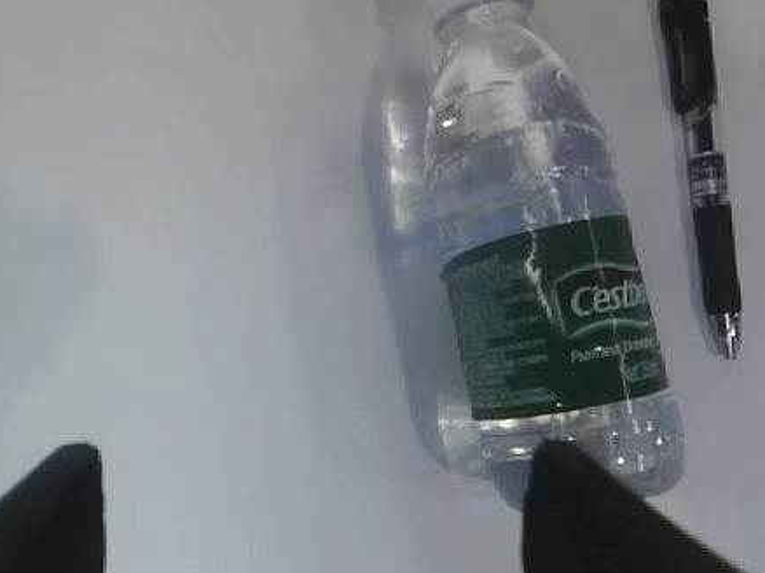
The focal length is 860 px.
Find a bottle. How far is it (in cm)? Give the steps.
Position in the image: (563, 362)
Edge pixels: (433, 254), (623, 207)
Apparent size = √((623 − 433)² + (254 − 207)²) = 196 px
True size ≈ 5.9 cm
Distance = focal length × true size ÷ apparent size = 860 × 5.9 ÷ 196 = 25.9 cm
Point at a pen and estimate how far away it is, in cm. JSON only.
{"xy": [687, 30], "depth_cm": 31.3}
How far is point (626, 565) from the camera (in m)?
0.09
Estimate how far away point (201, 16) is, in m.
0.31
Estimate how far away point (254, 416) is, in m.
0.30
